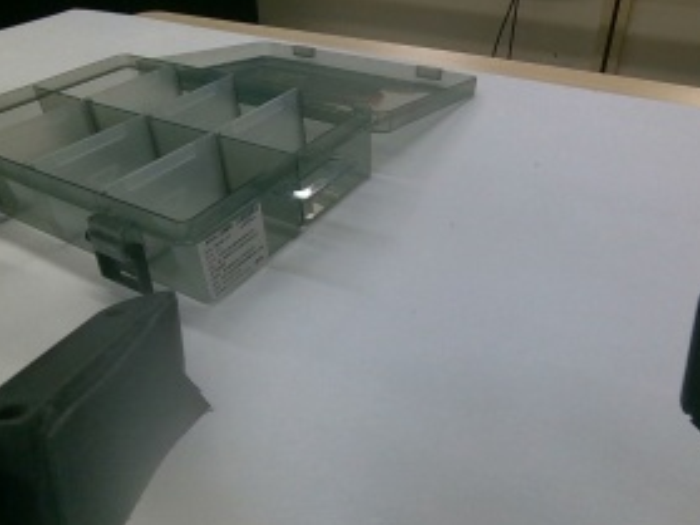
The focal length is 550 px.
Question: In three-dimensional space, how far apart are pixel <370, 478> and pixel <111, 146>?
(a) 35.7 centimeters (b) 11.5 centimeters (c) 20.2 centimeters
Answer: c

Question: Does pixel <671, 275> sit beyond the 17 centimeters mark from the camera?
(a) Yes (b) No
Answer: a

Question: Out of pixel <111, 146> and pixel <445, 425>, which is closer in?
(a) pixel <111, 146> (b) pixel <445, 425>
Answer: b

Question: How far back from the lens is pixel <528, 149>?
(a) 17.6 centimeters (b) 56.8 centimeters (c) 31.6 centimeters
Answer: c

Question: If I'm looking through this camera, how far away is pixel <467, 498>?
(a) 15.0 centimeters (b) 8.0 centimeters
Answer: a

